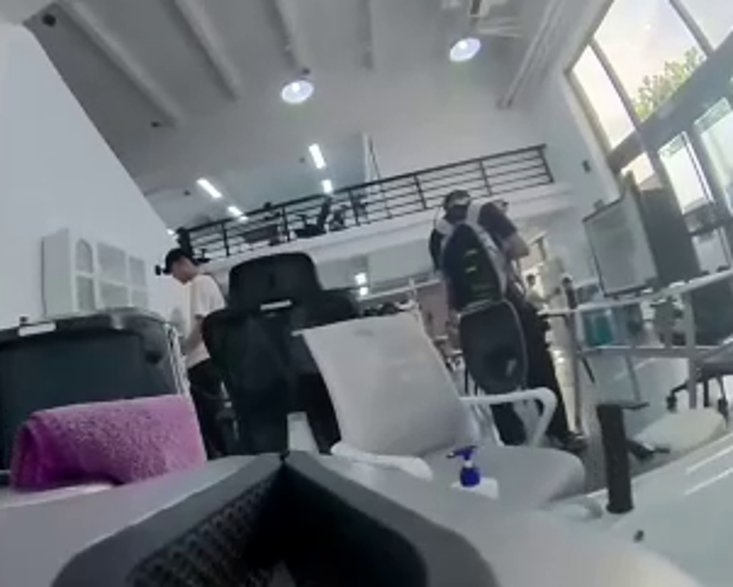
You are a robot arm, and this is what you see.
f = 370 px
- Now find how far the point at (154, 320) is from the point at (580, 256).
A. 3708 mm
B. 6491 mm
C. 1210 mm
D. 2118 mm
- B
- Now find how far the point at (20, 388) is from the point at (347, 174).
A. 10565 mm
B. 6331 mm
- B
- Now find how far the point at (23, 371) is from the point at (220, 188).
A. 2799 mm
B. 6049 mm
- B
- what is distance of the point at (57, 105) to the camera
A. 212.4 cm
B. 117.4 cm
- A
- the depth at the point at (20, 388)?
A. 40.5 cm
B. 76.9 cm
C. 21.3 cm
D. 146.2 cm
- B
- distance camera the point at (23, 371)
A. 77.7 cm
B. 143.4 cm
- A
